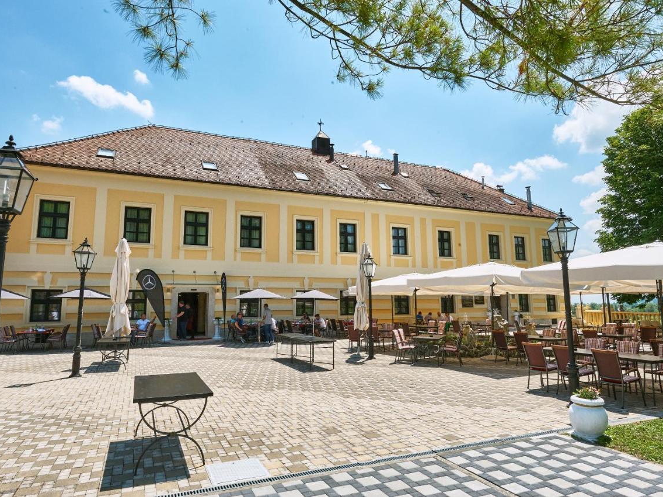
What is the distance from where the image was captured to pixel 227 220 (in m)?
19.7

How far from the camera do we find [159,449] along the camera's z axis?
4941 millimetres

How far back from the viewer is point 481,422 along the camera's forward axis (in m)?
5.83

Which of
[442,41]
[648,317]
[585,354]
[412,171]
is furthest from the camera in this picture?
[412,171]

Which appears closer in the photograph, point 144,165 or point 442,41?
point 442,41

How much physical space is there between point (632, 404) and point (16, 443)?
912 cm

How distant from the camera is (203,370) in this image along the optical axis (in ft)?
34.7

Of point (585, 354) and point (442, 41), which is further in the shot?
point (585, 354)

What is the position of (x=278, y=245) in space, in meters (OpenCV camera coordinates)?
(-2.64, -0.16, 20.67)

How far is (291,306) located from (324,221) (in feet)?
15.7

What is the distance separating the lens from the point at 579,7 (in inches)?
162

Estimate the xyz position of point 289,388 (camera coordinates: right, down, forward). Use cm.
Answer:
(-85, 283, 835)

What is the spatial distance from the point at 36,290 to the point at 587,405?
18705 millimetres

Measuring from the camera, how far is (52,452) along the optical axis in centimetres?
473

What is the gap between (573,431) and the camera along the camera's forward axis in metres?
5.27

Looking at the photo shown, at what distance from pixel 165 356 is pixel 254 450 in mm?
9409

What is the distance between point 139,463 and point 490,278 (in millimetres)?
10196

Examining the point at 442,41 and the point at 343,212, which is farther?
the point at 343,212

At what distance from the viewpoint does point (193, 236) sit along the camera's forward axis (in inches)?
756

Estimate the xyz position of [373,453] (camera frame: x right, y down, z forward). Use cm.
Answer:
(47, 232, 466)

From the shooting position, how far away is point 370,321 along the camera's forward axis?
42.9 feet

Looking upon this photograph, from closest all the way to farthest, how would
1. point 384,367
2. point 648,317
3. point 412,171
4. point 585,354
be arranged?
point 585,354 < point 384,367 < point 648,317 < point 412,171

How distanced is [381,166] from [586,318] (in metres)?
15.9
